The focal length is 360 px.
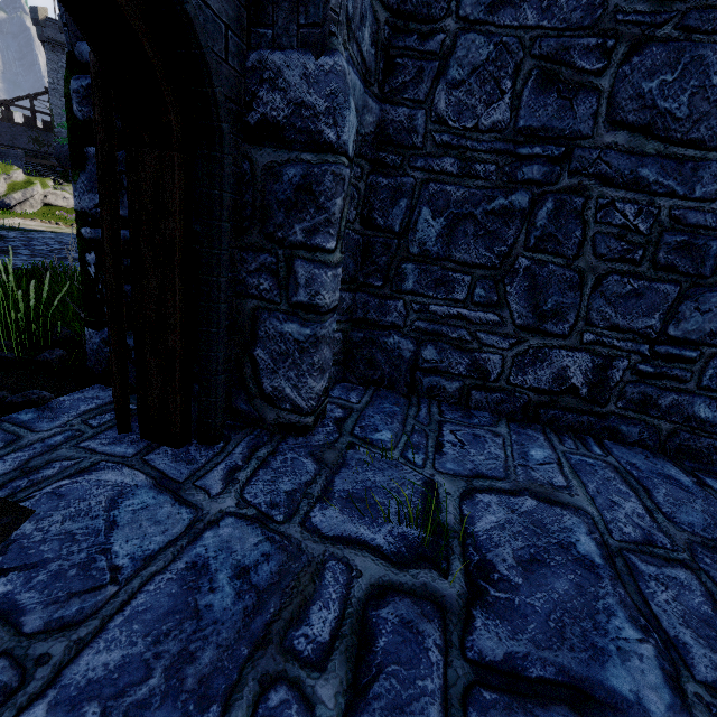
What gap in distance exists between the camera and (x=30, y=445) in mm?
2553

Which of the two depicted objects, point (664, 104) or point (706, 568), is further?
point (664, 104)

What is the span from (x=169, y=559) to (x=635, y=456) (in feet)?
14.2

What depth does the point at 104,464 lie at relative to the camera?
8.12ft

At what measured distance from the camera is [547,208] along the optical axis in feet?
11.8

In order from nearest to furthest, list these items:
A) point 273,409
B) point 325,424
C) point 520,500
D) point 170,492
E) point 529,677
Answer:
point 529,677 < point 170,492 < point 520,500 < point 273,409 < point 325,424

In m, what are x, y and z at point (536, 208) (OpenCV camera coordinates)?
(1.80, -1.51, 3.63)

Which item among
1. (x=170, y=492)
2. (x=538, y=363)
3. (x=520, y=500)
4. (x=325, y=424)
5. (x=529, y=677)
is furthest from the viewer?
(x=538, y=363)

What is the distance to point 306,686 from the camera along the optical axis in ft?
4.67

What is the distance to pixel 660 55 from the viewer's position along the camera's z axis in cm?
310

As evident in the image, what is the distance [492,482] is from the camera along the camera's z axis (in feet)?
9.64

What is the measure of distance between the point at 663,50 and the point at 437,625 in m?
4.74

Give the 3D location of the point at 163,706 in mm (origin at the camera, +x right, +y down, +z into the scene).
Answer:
(-710, 1263, 1302)

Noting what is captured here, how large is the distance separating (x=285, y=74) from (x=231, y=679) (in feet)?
10.9

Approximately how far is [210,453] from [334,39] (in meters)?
3.00

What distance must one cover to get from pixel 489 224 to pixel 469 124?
0.98 metres

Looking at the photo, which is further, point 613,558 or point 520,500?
point 520,500

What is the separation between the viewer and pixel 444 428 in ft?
12.3

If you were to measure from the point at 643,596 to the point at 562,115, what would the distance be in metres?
3.90

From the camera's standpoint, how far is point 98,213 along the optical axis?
306cm

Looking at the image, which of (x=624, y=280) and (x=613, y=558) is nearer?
(x=613, y=558)

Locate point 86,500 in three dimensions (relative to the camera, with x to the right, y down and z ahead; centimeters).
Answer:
(-163, 85, 215)

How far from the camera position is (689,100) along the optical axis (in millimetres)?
3129
